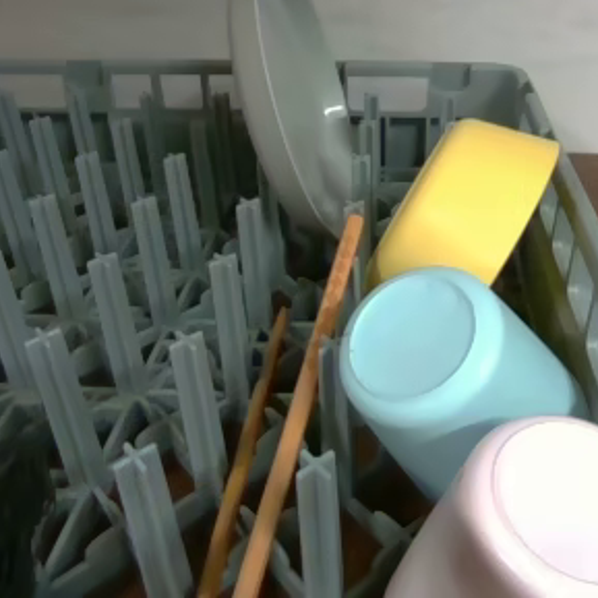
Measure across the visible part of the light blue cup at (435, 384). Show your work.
Real size ≈ 5.9 cm
Opposite edges: (375, 430), (520, 320)
Apparent size = √((520 − 375)² + (430 − 320)²) = 182 px
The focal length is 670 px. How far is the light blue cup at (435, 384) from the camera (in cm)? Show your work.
Distance = focal length × real size ÷ apparent size = 670 × 5.9 ÷ 182 = 21.7 cm
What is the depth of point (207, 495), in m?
0.274
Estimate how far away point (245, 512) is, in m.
0.267
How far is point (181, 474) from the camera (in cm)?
29.4
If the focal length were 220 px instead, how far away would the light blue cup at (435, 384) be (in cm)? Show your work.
Distance = focal length × real size ÷ apparent size = 220 × 5.9 ÷ 182 = 7.1 cm
